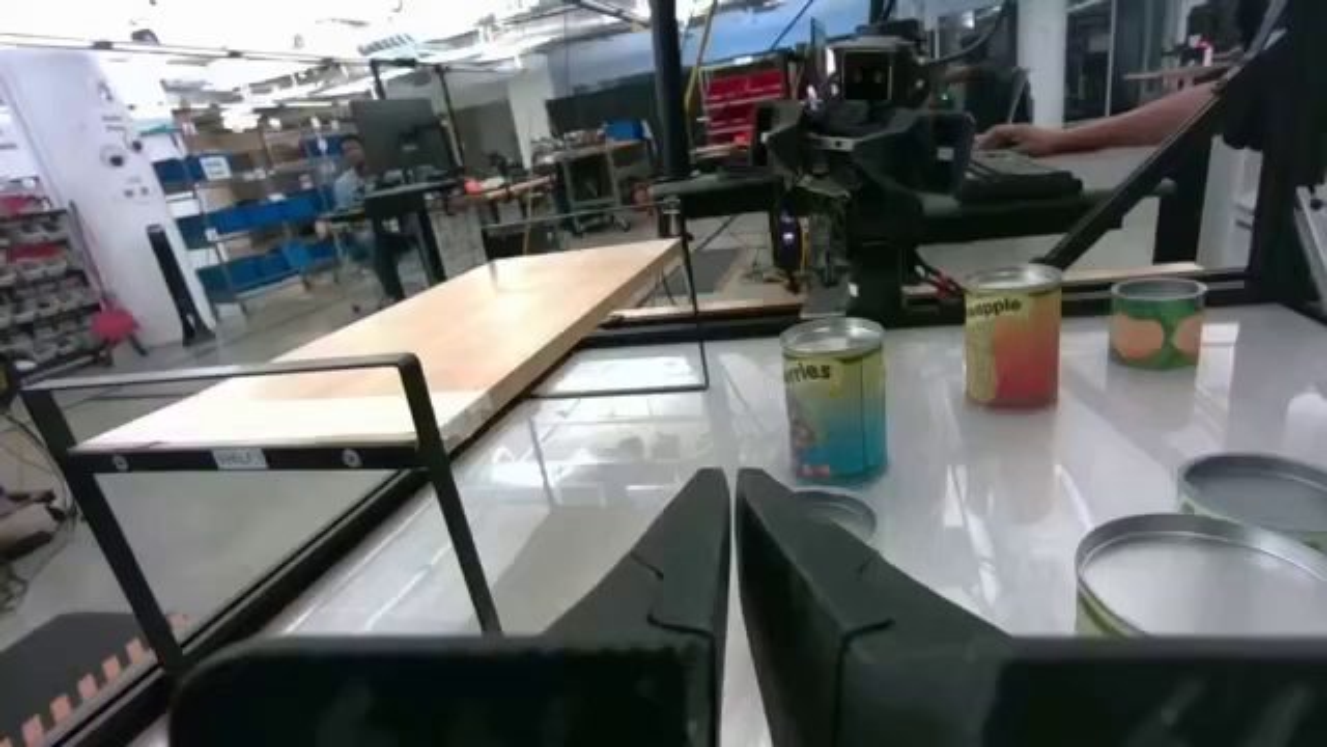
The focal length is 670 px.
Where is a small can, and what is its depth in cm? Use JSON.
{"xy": [832, 345], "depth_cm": 41.7}
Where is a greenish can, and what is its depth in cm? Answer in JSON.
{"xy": [1158, 303], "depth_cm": 51.9}
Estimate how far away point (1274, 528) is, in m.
0.261
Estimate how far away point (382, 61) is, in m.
4.611
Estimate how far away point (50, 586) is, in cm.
222.5
